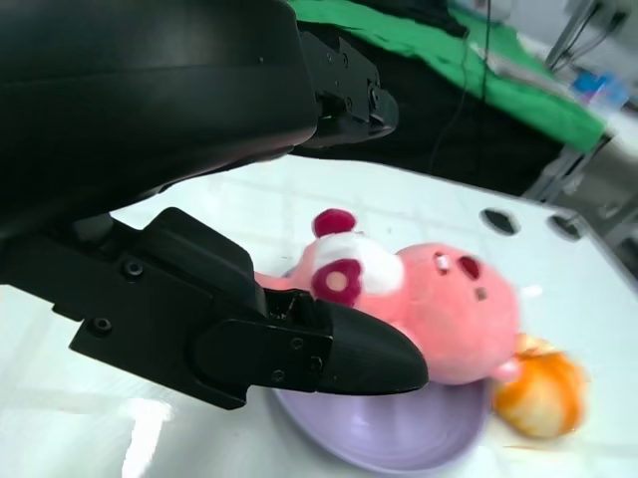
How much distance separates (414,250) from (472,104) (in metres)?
0.640

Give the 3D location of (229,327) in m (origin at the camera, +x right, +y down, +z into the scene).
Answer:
(-0.023, 0.021, 0.094)

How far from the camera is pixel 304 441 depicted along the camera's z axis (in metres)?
0.272

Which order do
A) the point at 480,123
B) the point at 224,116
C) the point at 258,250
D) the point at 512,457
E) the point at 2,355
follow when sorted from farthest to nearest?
the point at 480,123
the point at 258,250
the point at 512,457
the point at 2,355
the point at 224,116

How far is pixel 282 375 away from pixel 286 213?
0.351 metres

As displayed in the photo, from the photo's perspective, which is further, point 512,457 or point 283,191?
point 283,191

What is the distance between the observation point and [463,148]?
0.892 metres

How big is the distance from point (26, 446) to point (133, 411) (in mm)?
55

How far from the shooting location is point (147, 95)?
2.22 inches

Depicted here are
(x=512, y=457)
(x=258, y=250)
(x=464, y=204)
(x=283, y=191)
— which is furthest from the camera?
(x=464, y=204)

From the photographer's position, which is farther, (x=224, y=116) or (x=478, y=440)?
(x=478, y=440)

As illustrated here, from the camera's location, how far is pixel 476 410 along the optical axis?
0.316m

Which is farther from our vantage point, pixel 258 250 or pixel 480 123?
pixel 480 123

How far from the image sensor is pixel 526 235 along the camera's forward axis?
1.932 feet

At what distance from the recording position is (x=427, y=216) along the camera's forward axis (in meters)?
0.537

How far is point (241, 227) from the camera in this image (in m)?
0.407

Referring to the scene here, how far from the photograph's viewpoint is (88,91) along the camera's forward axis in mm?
51

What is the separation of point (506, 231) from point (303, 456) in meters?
0.449

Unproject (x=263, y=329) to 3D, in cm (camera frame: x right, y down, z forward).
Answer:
(-1.5, 2.2, 9.7)

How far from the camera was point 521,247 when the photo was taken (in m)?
0.557

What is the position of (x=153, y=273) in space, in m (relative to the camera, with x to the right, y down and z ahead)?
(-0.037, 0.008, 0.086)

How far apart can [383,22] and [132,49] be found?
0.917 m

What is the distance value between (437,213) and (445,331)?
0.991ft
